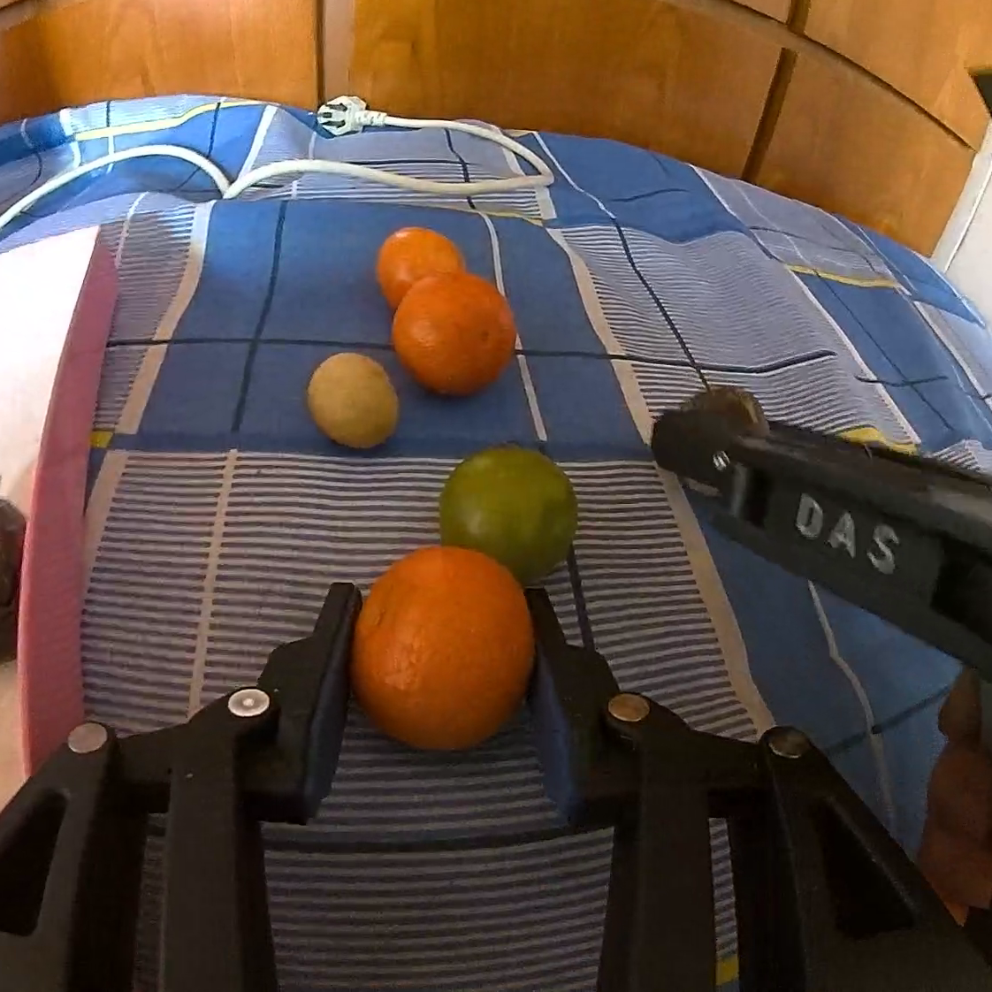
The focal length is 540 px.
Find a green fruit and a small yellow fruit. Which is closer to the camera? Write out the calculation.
Green fruit: pixel (507, 503), depth ≈ 11.8 cm
Small yellow fruit: pixel (354, 407), depth ≈ 14.8 cm
Comparison: 11.8 < 14.8
Answer: green fruit
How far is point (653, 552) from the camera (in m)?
0.143
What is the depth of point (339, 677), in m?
0.091
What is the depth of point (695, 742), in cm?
6.8
